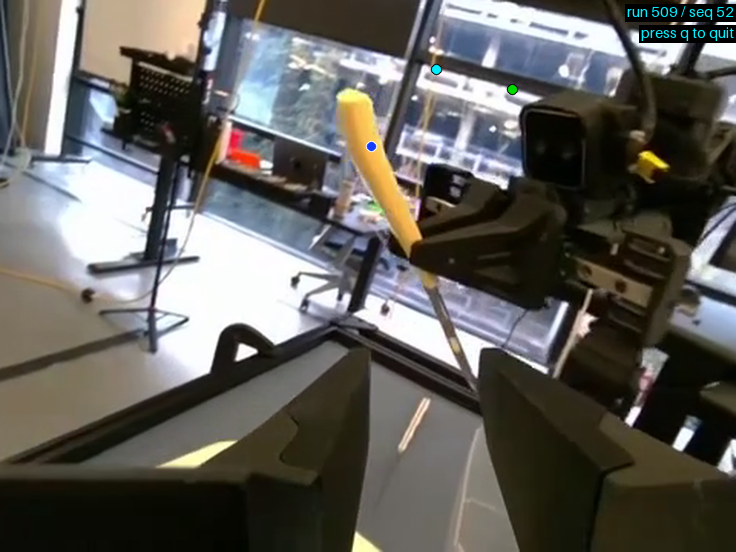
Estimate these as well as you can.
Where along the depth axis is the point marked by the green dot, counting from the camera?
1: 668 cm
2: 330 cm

2

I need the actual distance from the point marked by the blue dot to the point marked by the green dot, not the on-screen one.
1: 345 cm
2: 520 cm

1

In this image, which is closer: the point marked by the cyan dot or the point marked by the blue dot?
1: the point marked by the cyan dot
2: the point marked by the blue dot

2

